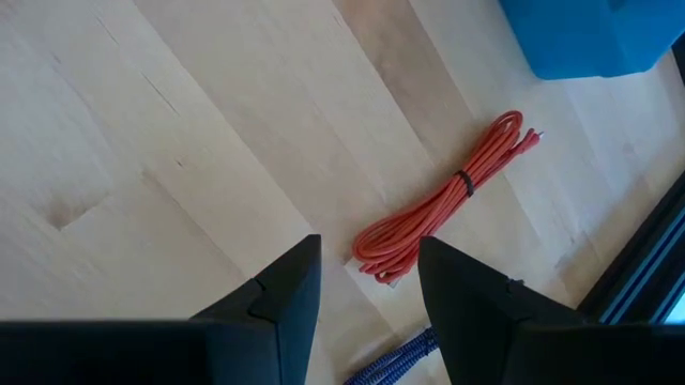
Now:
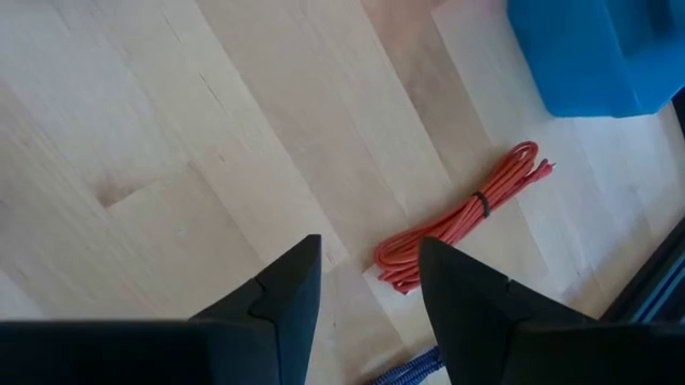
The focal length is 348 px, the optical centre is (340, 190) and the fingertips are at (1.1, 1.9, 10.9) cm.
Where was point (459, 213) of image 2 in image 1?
[441, 195]
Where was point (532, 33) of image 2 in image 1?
out of view
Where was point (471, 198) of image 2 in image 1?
[453, 178]
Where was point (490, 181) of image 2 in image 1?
[473, 157]
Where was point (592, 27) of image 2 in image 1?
out of view
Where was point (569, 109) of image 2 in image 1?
[556, 71]
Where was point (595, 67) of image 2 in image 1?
[581, 25]
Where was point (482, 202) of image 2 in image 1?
[465, 181]
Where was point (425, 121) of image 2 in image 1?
[398, 98]
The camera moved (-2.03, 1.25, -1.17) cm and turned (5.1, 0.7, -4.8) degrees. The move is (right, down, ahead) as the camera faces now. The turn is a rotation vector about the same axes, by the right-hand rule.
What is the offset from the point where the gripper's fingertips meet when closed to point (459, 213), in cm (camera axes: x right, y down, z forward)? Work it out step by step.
Same point in image 1: (441, 195)
Lens distortion: small
Corrected for the turn = (441, 195) rotated by (-5.1, -0.7, 4.8) degrees = (435, 234)
Disparity in x = 435 − 459 = -24 px
Pixels from centre = 435 − 340 = 95 px
Depth = (focal length × move right − pixels from centre × move ahead) ÷ disparity = (348 × (-2.03) − 95 × (-1.17)) ÷ (-24) = (-706.44 − (-111.15)) ÷ (-24) = -595.29 ÷ (-24) = 24.8 cm
Right of the camera = (x − centre x) × depth ÷ focal length = (459 − 340) × 24.8 ÷ 348 = 8.5 cm
Down from the camera = (y − centre y) × depth ÷ focal length = (213 − 190) × 24.8 ÷ 348 = 1.6 cm
Offset = (right, down, depth) − fingertips = (8.5, 1.6, 24.8) − (1.1, 1.9, 10.9) = (7.4, -0.3, 13.9) cm
Would the fingertips close on that exact spot? no
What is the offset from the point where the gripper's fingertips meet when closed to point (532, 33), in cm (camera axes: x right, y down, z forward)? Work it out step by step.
Same point in image 1: out of view, so can't triangulate
Estimated depth ≈ 26.1 cm
Right of the camera ≈ 14.6 cm
Down from the camera ≈ -11.9 cm
Offset = (right, down, depth) − fingertips = (14.6, -11.9, 26.1) − (1.1, 1.9, 10.9) = (13.5, -13.8, 15.2) cm
Would the fingertips close on that exact spot? no
